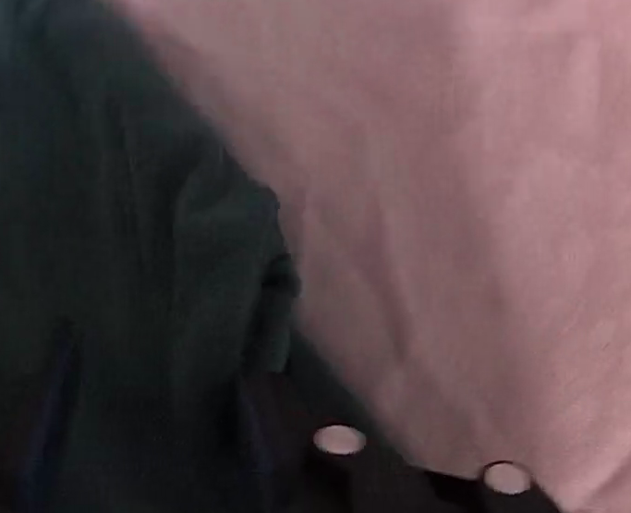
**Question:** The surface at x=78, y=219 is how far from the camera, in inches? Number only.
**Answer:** 6

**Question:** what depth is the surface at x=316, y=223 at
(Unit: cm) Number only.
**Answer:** 14

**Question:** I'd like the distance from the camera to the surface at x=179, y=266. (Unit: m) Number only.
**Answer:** 0.13

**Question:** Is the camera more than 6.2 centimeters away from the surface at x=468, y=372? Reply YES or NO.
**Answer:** YES

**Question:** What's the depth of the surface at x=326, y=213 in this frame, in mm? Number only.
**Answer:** 136

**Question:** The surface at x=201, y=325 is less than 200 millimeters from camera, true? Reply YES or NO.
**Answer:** YES

